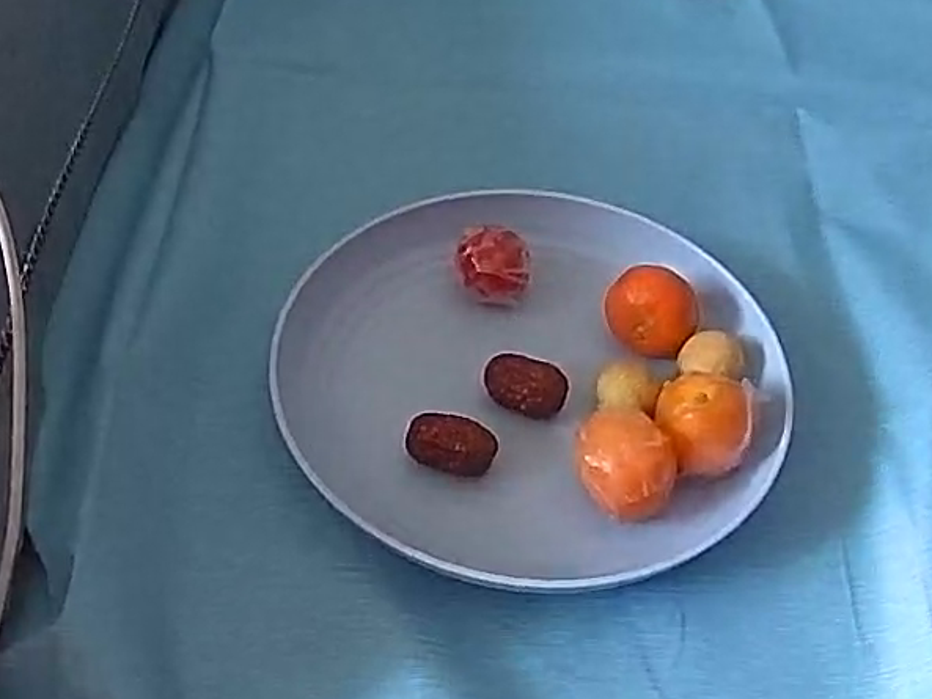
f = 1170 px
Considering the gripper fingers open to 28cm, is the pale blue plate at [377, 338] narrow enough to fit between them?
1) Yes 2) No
1)
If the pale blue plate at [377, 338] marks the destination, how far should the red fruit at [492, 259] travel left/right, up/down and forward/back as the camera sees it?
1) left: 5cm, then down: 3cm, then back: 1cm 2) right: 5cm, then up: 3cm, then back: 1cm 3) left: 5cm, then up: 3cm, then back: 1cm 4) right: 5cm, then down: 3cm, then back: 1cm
1)
